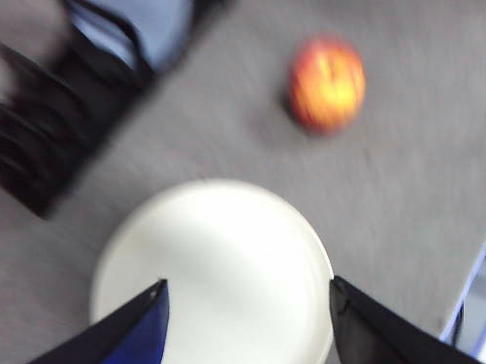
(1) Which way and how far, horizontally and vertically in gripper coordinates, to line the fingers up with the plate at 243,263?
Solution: 0.005 m to the left; 0.120 m down
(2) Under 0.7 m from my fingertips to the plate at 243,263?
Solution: yes
